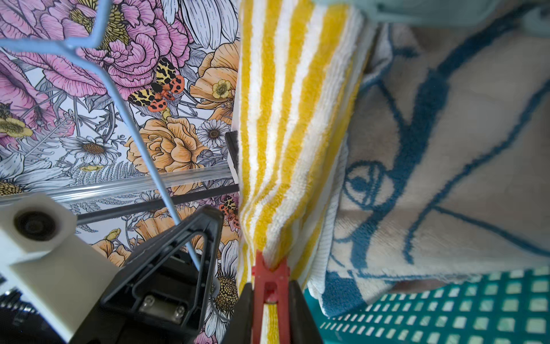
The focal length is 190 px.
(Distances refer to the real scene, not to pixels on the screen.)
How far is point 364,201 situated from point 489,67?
0.281 ft

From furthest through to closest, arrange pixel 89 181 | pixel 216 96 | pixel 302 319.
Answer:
pixel 89 181 > pixel 216 96 > pixel 302 319

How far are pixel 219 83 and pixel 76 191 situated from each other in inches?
23.43

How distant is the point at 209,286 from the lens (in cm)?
13.6

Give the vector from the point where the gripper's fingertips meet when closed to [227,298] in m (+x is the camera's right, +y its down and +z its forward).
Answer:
(-0.134, 0.297, 0.510)

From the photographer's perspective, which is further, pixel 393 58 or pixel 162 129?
pixel 162 129

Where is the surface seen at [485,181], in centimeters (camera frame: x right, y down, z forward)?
(10.0, 0.1, 8.9)

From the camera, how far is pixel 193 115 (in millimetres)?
629

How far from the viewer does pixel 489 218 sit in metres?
0.089

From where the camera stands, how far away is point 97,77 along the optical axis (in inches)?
17.98

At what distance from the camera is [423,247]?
10.4 cm

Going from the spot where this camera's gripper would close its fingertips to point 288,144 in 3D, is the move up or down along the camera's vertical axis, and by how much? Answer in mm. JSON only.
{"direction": "up", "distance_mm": 68}

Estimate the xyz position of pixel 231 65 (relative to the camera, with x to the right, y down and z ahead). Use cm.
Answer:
(-11.0, -30.8, 55.6)

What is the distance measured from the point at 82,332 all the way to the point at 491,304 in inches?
8.92

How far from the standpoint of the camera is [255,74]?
109 mm

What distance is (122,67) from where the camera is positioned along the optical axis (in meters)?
0.460

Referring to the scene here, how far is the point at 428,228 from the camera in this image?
0.104 metres

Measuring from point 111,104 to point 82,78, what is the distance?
0.244ft

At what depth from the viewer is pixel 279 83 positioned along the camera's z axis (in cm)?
10.1

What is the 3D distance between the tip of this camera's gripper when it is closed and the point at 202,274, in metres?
0.064

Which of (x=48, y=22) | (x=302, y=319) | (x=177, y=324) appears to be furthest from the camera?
(x=48, y=22)

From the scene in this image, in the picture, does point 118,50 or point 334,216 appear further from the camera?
point 118,50

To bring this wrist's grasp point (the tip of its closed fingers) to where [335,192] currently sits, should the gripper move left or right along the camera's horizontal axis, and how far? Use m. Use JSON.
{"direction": "right", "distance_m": 0.047}

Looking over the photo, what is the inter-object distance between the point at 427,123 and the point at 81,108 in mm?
699

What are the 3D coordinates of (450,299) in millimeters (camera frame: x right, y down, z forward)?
(121, 74, 128)

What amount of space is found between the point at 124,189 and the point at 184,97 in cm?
40.7

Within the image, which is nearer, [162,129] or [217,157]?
[162,129]
